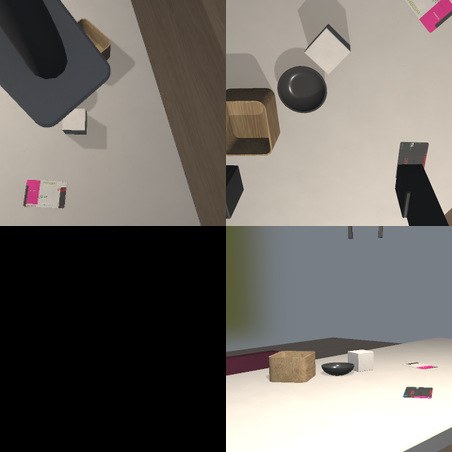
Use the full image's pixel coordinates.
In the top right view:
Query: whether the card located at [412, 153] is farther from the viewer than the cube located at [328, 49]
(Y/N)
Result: Y
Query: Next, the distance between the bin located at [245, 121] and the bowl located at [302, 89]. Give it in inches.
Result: 4.9 inches
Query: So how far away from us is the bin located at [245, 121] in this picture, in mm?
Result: 478 millimetres
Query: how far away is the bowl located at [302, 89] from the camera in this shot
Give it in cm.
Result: 44.8 centimetres
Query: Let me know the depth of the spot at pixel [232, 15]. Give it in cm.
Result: 40.3 centimetres
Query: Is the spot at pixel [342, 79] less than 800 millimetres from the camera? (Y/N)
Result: Y
